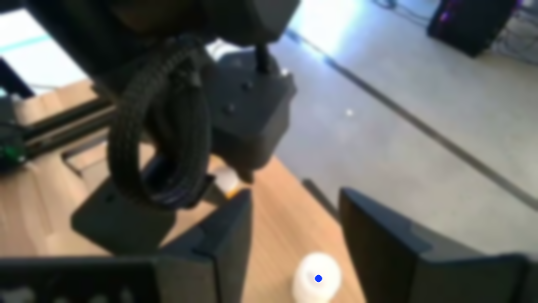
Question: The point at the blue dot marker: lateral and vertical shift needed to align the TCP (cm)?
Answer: right: 2.1; down: 9.9

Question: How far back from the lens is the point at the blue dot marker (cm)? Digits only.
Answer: 19.6

